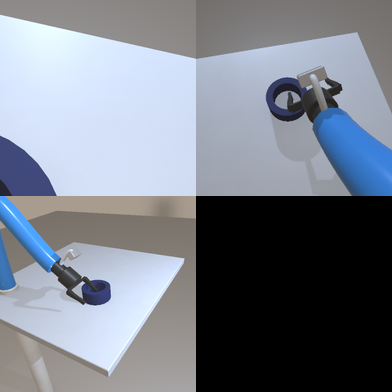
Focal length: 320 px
The surface at (171, 82) has a depth from the camera of 10.9 in.
The distance from the camera to the surface at (147, 11) is 71.9 in.
Of the surface at (103, 34) and the surface at (188, 71), the one in front from the camera's view is the surface at (188, 71).
Seen from the camera, the surface at (111, 126) lies at a depth of 9.2 in.
Measured in 3D, the distance from the surface at (103, 34) to the surface at (111, 126) is 56.1 in.
